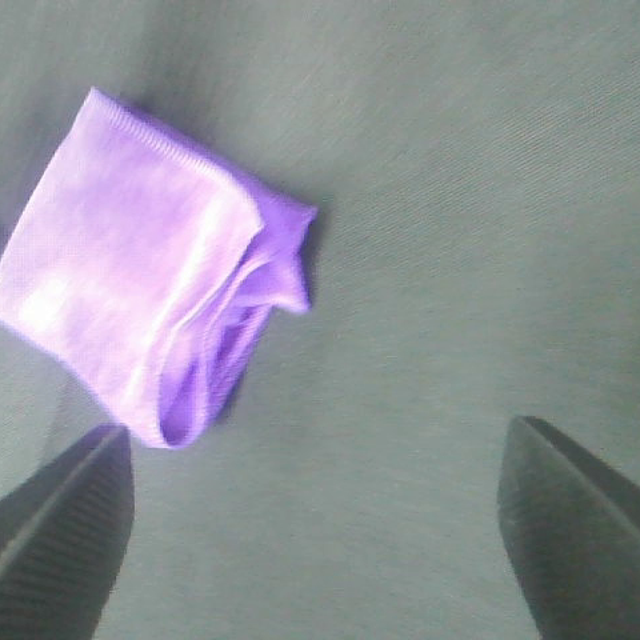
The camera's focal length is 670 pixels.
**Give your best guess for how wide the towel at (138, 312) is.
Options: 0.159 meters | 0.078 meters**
0.159 meters

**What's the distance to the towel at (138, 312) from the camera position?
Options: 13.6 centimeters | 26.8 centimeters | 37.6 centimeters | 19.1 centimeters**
37.6 centimeters

